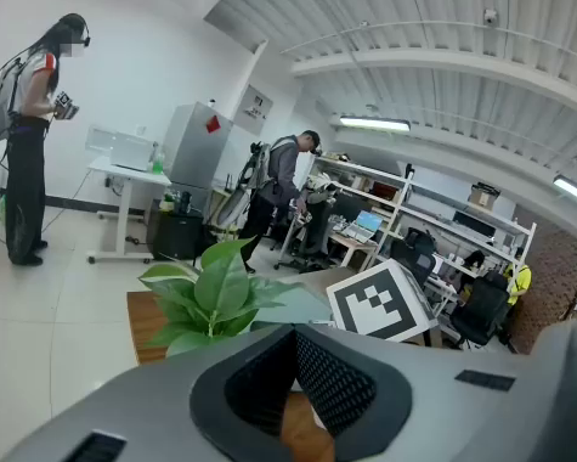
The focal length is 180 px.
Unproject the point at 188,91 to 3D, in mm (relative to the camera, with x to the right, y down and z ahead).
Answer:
(-1238, -1704, 1784)

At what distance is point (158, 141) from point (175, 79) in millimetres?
782

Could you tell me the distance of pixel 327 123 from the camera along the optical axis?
369.7 centimetres

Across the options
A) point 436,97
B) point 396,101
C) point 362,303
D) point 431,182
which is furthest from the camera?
point 431,182

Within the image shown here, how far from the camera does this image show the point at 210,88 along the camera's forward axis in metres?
1.924

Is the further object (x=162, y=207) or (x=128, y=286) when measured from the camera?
(x=162, y=207)

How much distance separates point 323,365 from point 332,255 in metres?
2.182

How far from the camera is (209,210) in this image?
2.382 metres

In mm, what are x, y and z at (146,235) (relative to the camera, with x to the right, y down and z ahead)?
(-1474, 46, 1647)

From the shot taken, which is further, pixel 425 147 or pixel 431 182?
pixel 431 182

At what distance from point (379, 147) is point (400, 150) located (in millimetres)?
439

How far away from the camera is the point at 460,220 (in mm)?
2944

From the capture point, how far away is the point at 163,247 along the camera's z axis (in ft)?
4.950

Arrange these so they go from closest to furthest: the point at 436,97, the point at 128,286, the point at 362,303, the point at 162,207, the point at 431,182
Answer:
the point at 362,303
the point at 128,286
the point at 162,207
the point at 436,97
the point at 431,182

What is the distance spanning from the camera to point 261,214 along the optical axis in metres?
1.791

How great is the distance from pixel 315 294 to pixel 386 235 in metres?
2.406

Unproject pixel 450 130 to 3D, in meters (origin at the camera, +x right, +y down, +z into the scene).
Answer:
(2.581, -1.622, 2.123)

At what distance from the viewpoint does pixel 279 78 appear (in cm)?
233.4

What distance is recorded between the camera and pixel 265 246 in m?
3.042

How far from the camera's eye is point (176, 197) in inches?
58.36

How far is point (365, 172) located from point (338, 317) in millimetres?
3582

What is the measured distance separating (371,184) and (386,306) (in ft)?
12.446
